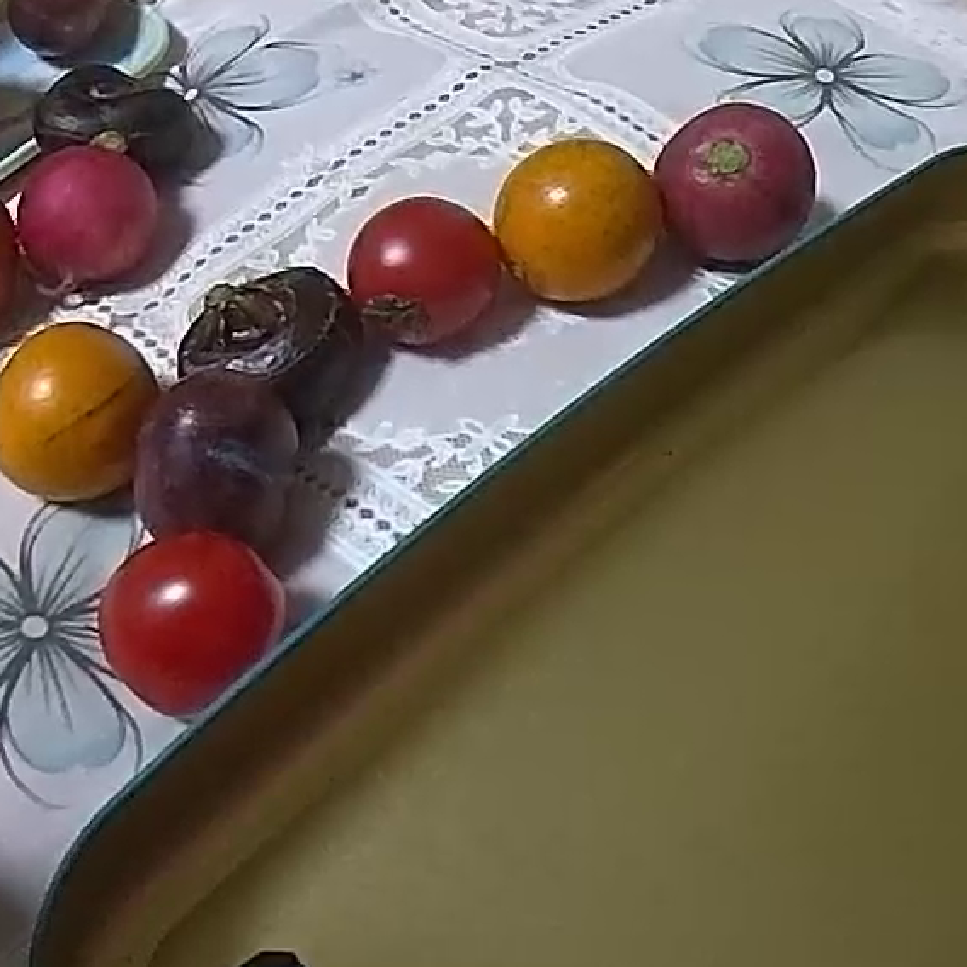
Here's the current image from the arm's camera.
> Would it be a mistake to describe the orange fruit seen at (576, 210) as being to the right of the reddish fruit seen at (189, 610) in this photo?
no
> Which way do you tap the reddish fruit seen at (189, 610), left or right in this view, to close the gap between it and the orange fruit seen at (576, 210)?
right
